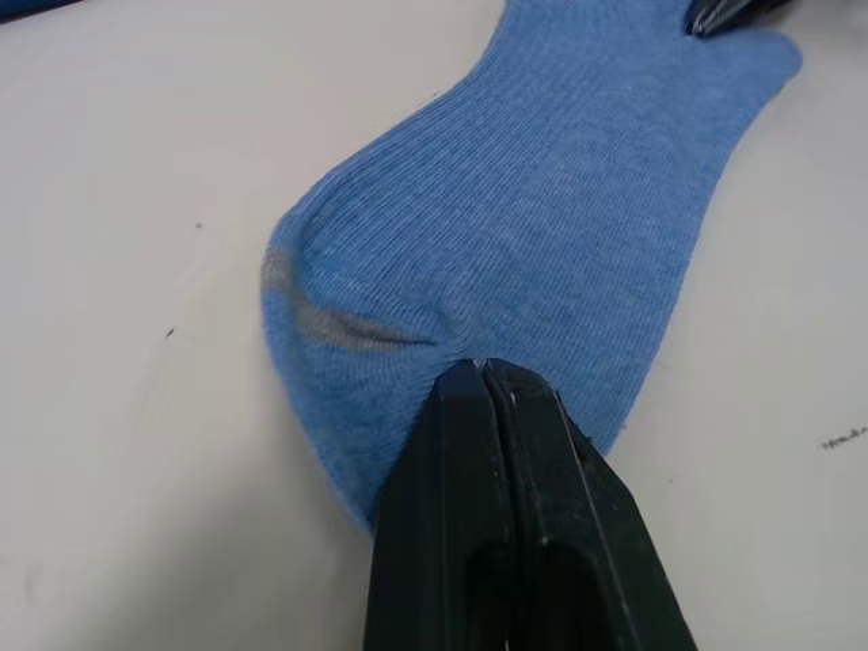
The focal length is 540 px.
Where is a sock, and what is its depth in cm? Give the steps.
Position in the image: (520, 223)
Edge pixels: (340, 164), (665, 324)
Size in pixels = sqrt((665 - 340)**2 + (324 - 164)**2) = 362 px
Actual size ~ 7.7 cm
Distance from the camera = focal length * actual size / size in pixels = 540 * 7.7 / 362 = 11.5 cm
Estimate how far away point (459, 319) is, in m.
0.103
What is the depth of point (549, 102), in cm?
14.1
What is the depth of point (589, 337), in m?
0.106
